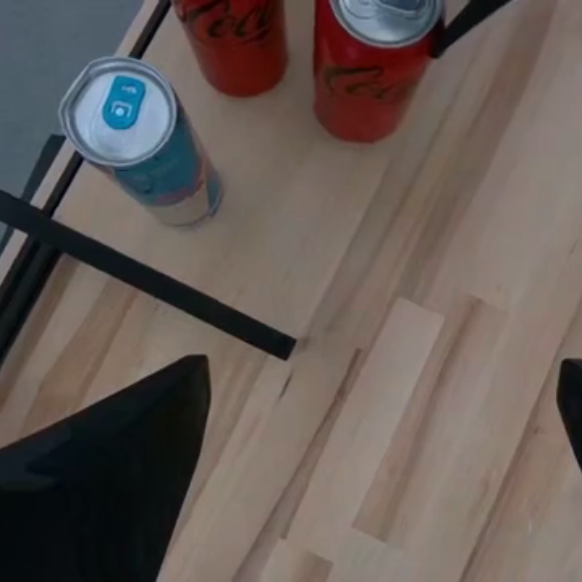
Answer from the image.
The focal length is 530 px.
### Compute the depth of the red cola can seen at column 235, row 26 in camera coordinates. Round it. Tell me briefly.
The depth is 11 in.

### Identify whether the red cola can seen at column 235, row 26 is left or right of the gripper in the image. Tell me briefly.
left

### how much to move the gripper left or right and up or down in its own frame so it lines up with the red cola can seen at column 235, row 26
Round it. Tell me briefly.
Go 3 in to the left and 4 in up.

